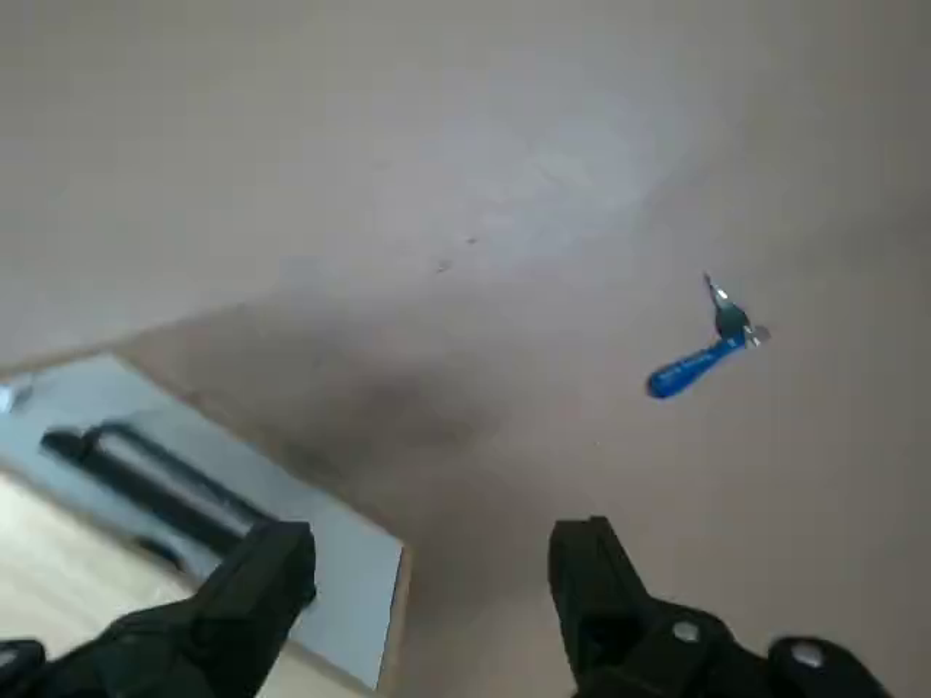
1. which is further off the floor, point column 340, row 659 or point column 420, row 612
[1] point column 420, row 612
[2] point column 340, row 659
2
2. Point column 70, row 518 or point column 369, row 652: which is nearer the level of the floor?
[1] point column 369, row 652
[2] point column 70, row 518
1
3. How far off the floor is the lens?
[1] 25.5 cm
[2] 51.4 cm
2
